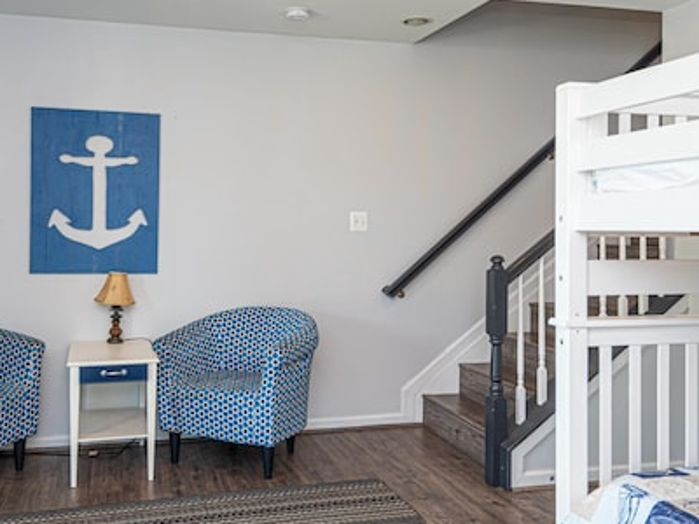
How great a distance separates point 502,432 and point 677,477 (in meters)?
1.69

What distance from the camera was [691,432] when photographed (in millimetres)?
2108

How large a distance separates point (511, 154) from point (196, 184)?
2.00 m

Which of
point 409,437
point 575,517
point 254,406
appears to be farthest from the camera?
point 409,437

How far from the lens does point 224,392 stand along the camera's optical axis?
3.50m

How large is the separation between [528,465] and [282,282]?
1659 millimetres

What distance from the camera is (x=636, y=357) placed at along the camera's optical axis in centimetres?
201

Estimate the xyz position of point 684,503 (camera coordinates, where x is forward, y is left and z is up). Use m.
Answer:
(1.65, -0.73, -0.53)

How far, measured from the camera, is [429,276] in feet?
14.8

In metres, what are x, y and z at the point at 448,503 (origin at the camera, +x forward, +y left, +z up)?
(3.26, -0.43, -1.06)

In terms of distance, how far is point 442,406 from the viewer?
4.24 m

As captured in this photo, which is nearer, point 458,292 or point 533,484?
point 533,484

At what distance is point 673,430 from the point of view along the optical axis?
12.8 ft

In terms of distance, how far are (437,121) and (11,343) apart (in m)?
2.74

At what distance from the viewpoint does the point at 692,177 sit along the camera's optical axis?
60.9 inches

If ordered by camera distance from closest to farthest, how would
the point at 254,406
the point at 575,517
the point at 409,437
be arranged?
the point at 575,517
the point at 254,406
the point at 409,437

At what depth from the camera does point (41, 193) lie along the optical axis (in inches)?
148

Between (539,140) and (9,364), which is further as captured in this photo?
(539,140)

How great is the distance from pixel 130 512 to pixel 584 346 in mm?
2079

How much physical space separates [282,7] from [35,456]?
265 centimetres

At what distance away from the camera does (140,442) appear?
393 cm

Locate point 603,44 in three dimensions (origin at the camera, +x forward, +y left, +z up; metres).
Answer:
(4.75, -1.65, 1.42)

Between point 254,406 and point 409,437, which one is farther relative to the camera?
point 409,437
